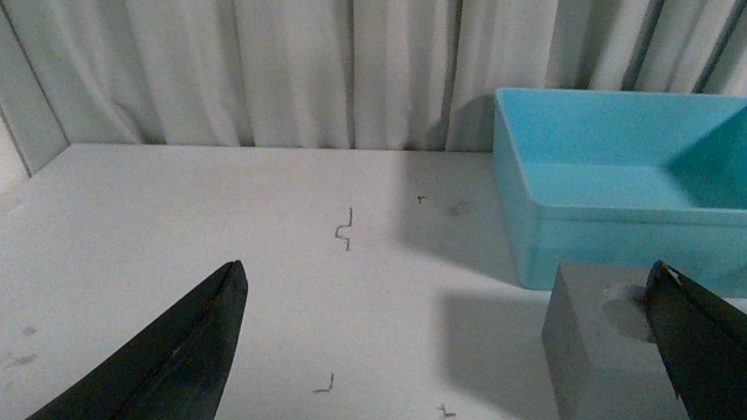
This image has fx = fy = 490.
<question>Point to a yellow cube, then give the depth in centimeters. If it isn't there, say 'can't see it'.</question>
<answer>can't see it</answer>
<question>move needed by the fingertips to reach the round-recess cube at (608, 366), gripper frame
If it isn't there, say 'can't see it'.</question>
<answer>The move is 11.9 centimetres to the right, 17.8 centimetres down and 11.2 centimetres forward.</answer>
